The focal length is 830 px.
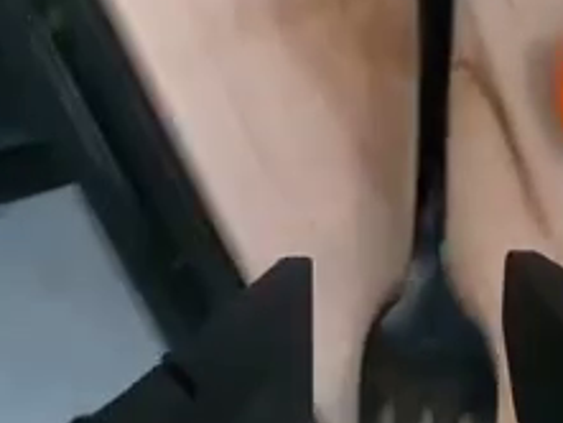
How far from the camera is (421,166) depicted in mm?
124

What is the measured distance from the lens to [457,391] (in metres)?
0.139

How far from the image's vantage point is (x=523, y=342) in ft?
0.306

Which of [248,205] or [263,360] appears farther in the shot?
[248,205]

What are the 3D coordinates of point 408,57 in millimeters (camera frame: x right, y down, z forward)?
(19, -22, 117)

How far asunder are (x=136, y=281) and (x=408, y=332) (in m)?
0.048

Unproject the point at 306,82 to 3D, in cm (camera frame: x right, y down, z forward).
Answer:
(0.4, -1.9, 12.4)

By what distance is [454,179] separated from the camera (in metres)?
0.123

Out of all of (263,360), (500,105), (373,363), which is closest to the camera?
(263,360)

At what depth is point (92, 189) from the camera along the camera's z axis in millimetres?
140

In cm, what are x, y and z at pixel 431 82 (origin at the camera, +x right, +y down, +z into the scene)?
(2.2, -1.9, 11.8)

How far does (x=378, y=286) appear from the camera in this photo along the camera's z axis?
0.135m

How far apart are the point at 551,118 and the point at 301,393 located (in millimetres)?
55

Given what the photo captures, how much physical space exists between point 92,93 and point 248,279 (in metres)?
0.040

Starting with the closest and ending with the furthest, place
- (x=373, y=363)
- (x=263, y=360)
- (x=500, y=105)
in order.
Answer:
(x=263, y=360) → (x=500, y=105) → (x=373, y=363)

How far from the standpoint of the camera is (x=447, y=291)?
0.132 m

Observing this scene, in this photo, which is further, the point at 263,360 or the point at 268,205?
the point at 268,205

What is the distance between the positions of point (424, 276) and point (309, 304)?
0.043 meters

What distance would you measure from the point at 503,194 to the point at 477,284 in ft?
0.053

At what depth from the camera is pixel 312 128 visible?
4.98 inches

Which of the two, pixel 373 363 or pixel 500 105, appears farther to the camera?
pixel 373 363

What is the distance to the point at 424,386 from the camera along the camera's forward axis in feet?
0.462
